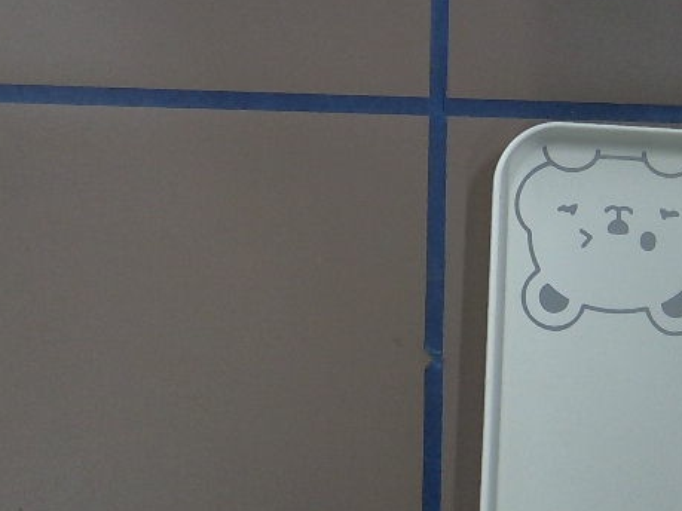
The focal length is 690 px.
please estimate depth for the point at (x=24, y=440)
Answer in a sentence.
The z-distance from the camera to the point at (x=24, y=440) is 14.3 inches.
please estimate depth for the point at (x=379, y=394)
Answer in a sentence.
The z-distance from the camera to the point at (x=379, y=394) is 14.7 inches.
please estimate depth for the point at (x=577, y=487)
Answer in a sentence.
The z-distance from the camera to the point at (x=577, y=487) is 14.8 inches.
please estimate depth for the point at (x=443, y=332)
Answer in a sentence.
The z-distance from the camera to the point at (x=443, y=332) is 14.7 inches.
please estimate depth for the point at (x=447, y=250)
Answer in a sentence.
The z-distance from the camera to the point at (x=447, y=250) is 14.7 inches.
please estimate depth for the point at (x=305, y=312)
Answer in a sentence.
The z-distance from the camera to the point at (x=305, y=312) is 14.6 inches.
